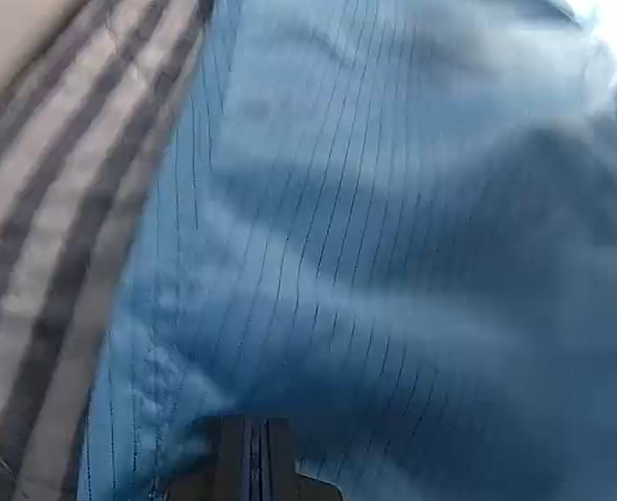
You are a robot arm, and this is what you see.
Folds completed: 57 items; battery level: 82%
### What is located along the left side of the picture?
It is a piece of fabric with broad dark and light stripes.

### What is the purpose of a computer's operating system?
An operating system manages a computer's hardware and provides services for its programs.

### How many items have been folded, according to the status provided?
57 items

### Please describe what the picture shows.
The picture shows a close view of blue fabric with thin dark lines, beside a fabric with broad dark and light stripes, with a dark gripper at the bottom edge.

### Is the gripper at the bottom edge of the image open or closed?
It appears closed.

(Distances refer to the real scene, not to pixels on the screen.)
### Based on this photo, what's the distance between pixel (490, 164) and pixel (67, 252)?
15.5 centimetres.

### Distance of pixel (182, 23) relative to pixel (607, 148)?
21.7 centimetres.

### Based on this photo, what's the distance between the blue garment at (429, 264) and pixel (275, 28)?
13.1 centimetres.

